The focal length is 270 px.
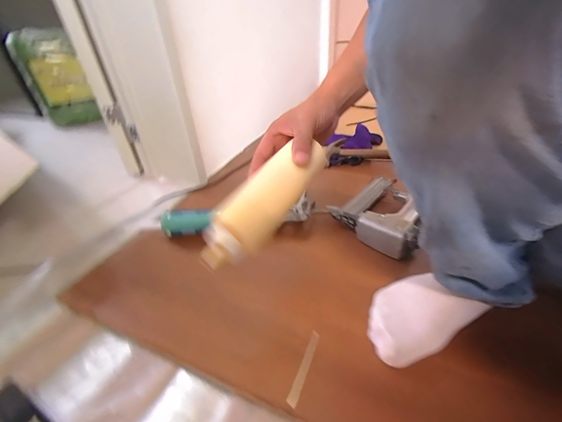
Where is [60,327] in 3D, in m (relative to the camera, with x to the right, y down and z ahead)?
(-0.352, 0.186, 0.437)

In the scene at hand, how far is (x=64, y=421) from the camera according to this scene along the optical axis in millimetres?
330

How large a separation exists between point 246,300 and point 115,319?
0.217m

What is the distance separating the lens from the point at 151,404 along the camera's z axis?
0.347 metres

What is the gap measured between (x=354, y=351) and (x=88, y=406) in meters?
0.348

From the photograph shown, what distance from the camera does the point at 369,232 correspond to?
54.5 centimetres

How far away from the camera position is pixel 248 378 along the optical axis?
0.369 meters

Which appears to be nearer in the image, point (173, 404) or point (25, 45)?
point (173, 404)

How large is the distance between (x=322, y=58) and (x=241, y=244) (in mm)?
1384

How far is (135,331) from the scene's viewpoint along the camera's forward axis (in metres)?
0.438

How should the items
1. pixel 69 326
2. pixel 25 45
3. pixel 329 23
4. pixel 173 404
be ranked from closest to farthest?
pixel 173 404 → pixel 69 326 → pixel 25 45 → pixel 329 23

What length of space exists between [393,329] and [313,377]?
0.405 feet

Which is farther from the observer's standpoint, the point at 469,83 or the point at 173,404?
the point at 173,404

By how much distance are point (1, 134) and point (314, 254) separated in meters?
1.450

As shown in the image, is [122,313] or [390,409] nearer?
[390,409]

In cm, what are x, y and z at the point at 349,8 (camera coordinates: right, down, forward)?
(34.1, -100.5, 136.2)

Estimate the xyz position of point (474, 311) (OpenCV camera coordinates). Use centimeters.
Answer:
(25.8, 13.4, 36.5)

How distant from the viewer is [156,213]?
0.679 m

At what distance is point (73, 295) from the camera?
0.478 metres

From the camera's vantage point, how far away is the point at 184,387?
1.189 feet

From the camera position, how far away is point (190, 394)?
355 millimetres

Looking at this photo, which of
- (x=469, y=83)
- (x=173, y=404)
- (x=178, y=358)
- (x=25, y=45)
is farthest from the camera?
(x=25, y=45)

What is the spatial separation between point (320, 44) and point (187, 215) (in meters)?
1.210
